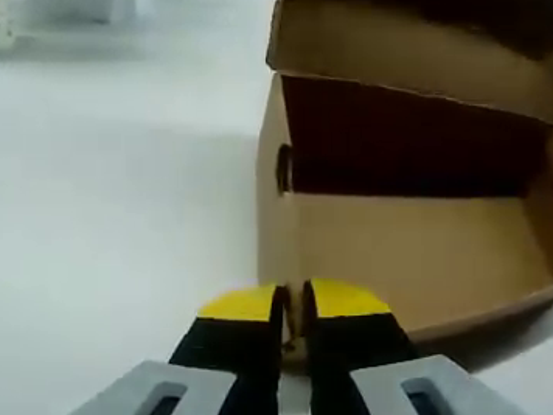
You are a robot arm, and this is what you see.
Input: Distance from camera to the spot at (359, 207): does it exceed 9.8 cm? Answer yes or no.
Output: Yes
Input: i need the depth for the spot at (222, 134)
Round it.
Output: Approx. 0.28 m
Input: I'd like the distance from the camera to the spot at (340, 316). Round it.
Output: Approx. 0.09 m
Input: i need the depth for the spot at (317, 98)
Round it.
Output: Approx. 0.20 m
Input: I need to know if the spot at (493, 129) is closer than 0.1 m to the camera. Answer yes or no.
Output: No
